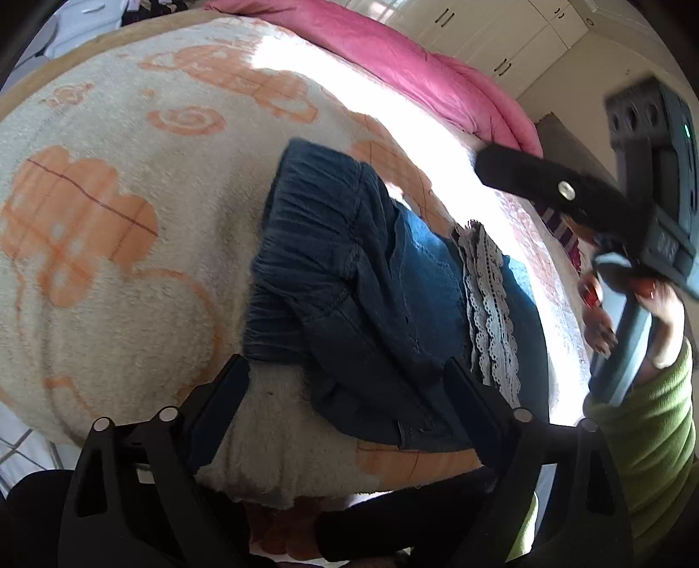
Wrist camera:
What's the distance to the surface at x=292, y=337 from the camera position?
about 11.2 centimeters

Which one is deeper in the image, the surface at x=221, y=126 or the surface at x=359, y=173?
the surface at x=221, y=126

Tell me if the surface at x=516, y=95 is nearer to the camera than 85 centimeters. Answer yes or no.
no

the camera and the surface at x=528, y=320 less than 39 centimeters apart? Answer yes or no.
yes

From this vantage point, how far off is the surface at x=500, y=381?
about 17.8 centimeters

